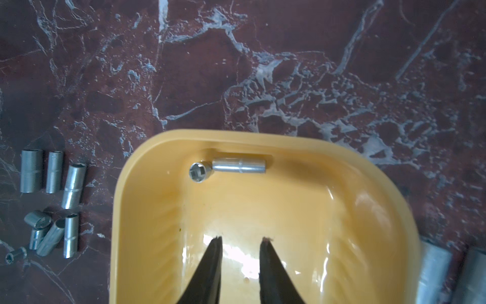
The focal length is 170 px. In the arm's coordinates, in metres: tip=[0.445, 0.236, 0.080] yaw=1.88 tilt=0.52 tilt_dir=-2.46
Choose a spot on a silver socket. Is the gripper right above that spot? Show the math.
Silver socket: at (73, 188)
Going straight down, the gripper lands at: (253, 211)
Offset right in the picture ≈ -0.201 m
Offset up in the picture ≈ 0.011 m
Picture right, in the arm's axes = (cos(yaw), sin(yaw)) = (cos(1.88), sin(1.88)) = (-0.304, 0.953)
Picture up, in the arm's axes = (-sin(yaw), cos(yaw)) = (-0.953, -0.304)
Move = offset right * picture right + offset up * picture up = -0.201 * (-0.304, 0.953) + 0.011 * (-0.953, -0.304) = (0.051, -0.195) m
Target = tip + move = (0.445, 0.236) + (0.051, -0.195) = (0.496, 0.041) m
Length of the move = sqrt(0.051^2 + (-0.195)^2) = 0.202 m
Lined up (within 0.02 m)? 0.202 >= 0.02, so no
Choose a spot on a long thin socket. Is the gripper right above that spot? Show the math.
Long thin socket: at (54, 165)
Going straight down, the gripper lands at: (253, 211)
Offset right in the picture ≈ -0.234 m
Offset up in the picture ≈ 0.034 m
Picture right, in the arm's axes = (cos(yaw), sin(yaw)) = (cos(1.88), sin(1.88)) = (-0.304, 0.953)
Picture up, in the arm's axes = (-sin(yaw), cos(yaw)) = (-0.953, -0.304)
Move = offset right * picture right + offset up * picture up = -0.234 * (-0.304, 0.953) + 0.034 * (-0.953, -0.304) = (0.039, -0.233) m
Target = tip + move = (0.445, 0.236) + (0.039, -0.233) = (0.484, 0.003) m
Length of the move = sqrt(0.039^2 + (-0.233)^2) = 0.236 m
Lined up (within 0.02 m)? 0.236 >= 0.02, so no
